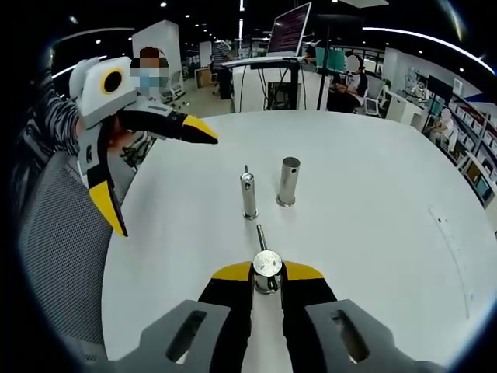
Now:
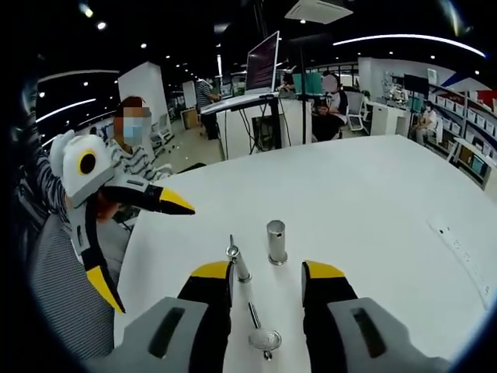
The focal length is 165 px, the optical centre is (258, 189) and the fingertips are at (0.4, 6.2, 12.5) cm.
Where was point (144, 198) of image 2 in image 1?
[165, 122]
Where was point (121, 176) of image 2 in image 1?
[143, 103]
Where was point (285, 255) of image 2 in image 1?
[293, 199]
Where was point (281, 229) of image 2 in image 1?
[296, 165]
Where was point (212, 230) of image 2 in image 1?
[224, 168]
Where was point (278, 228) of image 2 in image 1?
[294, 164]
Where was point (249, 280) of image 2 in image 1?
[255, 217]
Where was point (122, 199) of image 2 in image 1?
[139, 125]
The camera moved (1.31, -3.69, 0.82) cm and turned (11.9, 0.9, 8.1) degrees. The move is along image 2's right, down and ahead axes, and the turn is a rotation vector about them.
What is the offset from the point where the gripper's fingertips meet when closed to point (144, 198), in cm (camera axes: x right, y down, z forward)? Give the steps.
In image 1: (165, 122)
Lens distortion: too large to triangulate
Depth by eye ≈ 16.3 cm
Right of the camera ≈ -13.7 cm
Down from the camera ≈ 1.0 cm
From the fingertips = (right, down, depth) - fingertips = (-13.7, 1.0, 16.3) - (0.4, 6.2, 12.5) = (-14.1, -5.2, 3.8) cm
Between the fingers? no
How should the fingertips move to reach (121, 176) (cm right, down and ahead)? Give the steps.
In image 1: (143, 103)
Lens distortion: too large to triangulate
Depth by eye ≈ 15.9 cm
Right of the camera ≈ -17.9 cm
Down from the camera ≈ -1.7 cm
From the fingertips = (right, down, depth) - fingertips = (-17.9, -1.7, 15.9) - (0.4, 6.2, 12.5) = (-18.3, -7.9, 3.4) cm
Between the fingers? no
